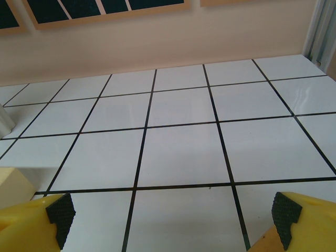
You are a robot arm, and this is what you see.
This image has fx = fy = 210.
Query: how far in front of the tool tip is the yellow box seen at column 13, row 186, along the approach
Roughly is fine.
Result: about 86 millimeters
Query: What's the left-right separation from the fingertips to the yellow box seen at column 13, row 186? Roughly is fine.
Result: left: 154 millimeters
